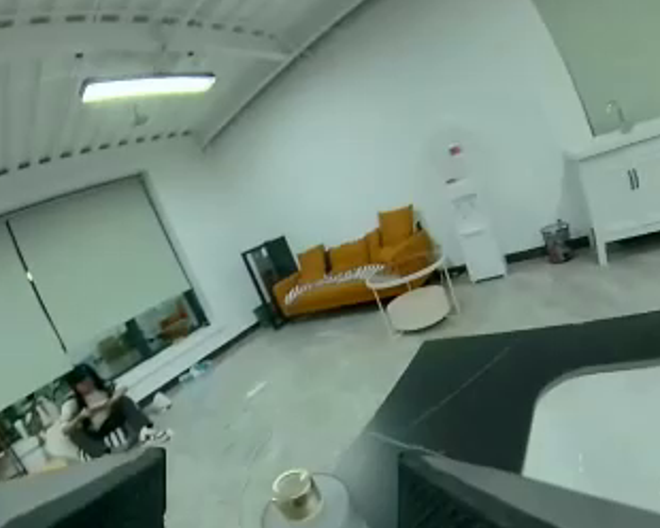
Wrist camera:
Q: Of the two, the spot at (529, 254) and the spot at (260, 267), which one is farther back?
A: The spot at (260, 267).
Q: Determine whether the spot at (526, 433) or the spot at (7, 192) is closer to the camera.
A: The spot at (526, 433).
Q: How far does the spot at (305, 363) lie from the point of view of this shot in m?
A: Approx. 2.64 m.
